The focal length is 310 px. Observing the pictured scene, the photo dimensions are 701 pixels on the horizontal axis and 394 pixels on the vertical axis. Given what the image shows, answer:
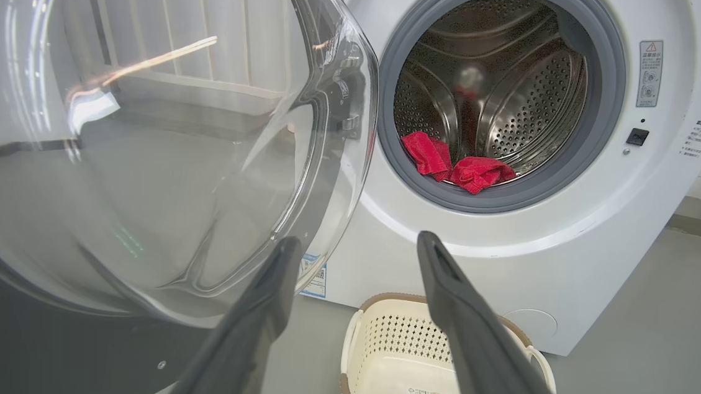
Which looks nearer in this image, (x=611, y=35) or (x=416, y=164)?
(x=611, y=35)

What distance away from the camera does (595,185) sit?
406mm

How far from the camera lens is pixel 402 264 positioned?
0.543 meters

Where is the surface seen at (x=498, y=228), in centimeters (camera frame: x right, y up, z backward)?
(23.6, -5.0, -47.9)

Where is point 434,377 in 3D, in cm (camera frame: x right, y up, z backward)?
(14.8, -31.9, -53.5)

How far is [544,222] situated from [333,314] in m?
0.433

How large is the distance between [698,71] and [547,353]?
533 mm

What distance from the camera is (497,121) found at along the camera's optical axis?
0.681 meters

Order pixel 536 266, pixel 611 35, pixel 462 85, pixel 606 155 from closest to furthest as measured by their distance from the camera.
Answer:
pixel 611 35
pixel 606 155
pixel 536 266
pixel 462 85

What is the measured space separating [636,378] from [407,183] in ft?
1.955

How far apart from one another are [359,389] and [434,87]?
61.5 cm

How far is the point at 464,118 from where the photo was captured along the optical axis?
0.704 m

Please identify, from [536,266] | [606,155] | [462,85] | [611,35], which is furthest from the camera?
[462,85]

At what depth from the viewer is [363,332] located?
0.514m

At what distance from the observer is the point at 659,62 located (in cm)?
31.8

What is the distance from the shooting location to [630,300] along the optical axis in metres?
0.712

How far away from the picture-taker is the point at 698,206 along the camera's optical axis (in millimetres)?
1002

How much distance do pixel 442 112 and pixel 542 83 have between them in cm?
21.3

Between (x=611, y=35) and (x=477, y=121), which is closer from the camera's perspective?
(x=611, y=35)

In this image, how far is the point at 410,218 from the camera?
0.509m

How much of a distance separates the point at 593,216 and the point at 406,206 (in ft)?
0.898

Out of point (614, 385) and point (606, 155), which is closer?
point (606, 155)

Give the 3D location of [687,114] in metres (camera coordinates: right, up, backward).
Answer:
(0.399, 0.098, -0.322)
